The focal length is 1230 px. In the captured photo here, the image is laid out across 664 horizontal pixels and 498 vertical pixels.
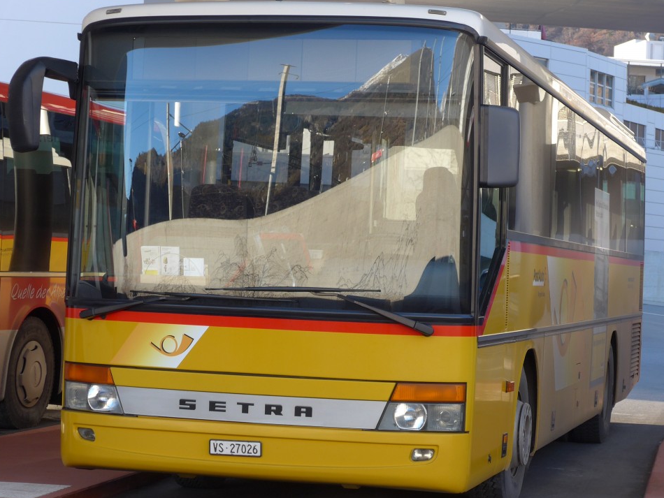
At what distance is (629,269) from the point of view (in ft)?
45.7

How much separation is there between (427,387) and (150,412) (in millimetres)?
1572

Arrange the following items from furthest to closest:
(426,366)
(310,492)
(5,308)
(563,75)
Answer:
(563,75) → (5,308) → (310,492) → (426,366)

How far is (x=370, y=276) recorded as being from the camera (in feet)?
22.2

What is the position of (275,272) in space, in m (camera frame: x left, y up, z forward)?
(0.32, -0.13, 6.83)

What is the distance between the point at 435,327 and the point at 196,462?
1.53 meters

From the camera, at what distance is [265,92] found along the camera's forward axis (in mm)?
6952

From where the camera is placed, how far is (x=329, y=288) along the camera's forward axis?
22.2 ft

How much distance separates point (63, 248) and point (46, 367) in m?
1.25

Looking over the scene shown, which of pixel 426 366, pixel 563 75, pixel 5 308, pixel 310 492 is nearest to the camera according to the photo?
pixel 426 366

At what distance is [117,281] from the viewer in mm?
7078

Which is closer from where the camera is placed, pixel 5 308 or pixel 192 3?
pixel 192 3

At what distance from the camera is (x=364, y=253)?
6.78 m

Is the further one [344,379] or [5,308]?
[5,308]

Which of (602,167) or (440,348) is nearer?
(440,348)

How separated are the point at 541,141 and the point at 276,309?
3138 millimetres

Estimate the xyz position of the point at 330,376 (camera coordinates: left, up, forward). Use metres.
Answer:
(0.01, -0.70, 6.78)

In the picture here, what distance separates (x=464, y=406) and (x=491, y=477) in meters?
1.48

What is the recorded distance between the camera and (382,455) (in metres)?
6.72

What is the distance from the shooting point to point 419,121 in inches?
271

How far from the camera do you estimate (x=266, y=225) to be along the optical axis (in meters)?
6.87

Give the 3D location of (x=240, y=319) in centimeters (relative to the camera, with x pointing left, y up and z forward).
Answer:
(51, -39, 685)

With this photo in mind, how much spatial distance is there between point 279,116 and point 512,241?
6.29 ft
